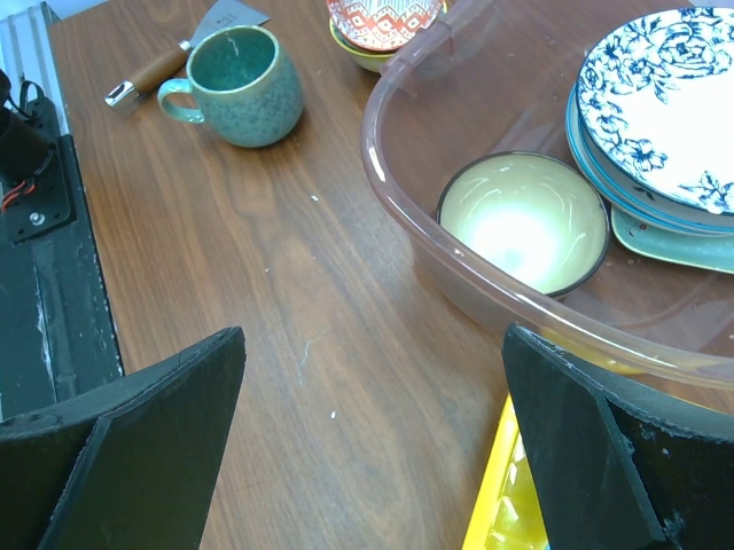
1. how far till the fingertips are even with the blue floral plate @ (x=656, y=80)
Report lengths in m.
0.289
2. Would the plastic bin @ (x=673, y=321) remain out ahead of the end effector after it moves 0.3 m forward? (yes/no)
no
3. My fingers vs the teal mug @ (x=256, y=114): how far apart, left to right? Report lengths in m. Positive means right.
-0.114
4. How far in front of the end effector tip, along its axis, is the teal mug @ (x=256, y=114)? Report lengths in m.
0.318
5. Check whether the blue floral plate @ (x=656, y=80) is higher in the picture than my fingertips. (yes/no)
yes
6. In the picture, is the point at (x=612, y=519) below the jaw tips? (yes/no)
yes
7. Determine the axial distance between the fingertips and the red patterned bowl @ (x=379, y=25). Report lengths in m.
0.435
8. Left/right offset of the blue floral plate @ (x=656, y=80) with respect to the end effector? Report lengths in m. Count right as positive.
0.237
